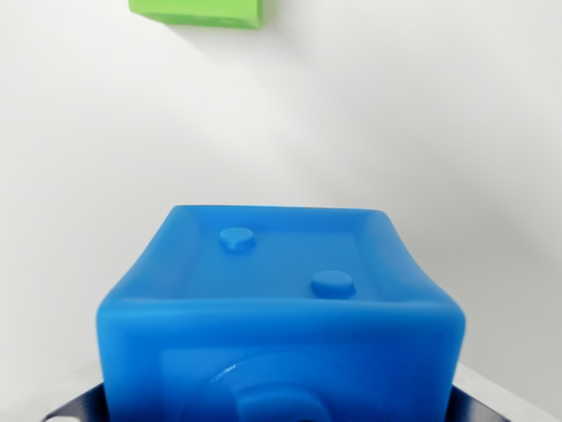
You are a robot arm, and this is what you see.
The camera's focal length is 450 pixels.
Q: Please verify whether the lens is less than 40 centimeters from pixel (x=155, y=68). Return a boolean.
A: True
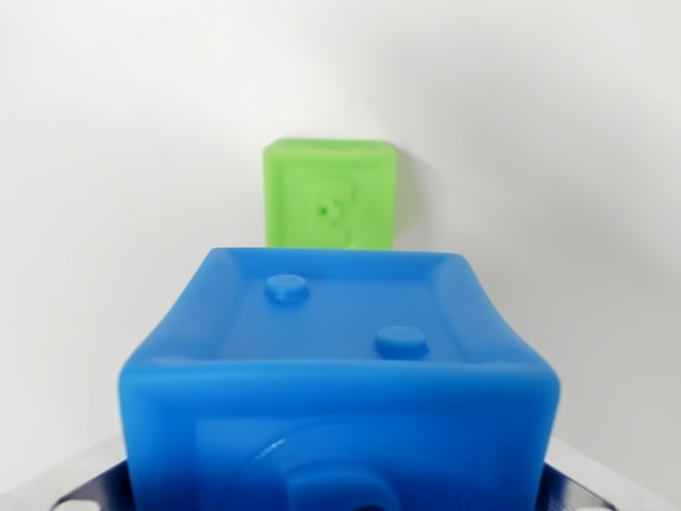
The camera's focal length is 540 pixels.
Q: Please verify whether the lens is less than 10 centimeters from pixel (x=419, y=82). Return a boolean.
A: False
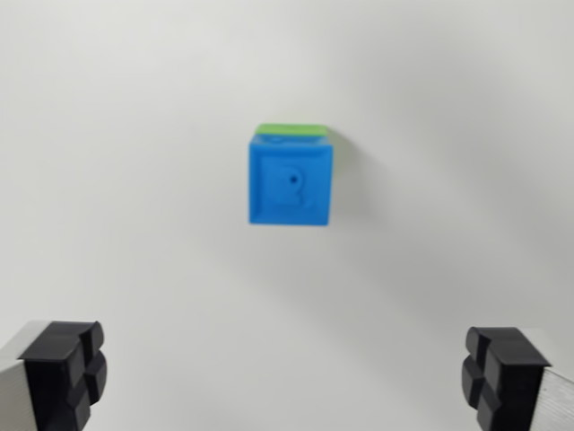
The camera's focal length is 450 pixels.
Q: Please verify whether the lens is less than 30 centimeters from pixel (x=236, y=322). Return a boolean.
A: False
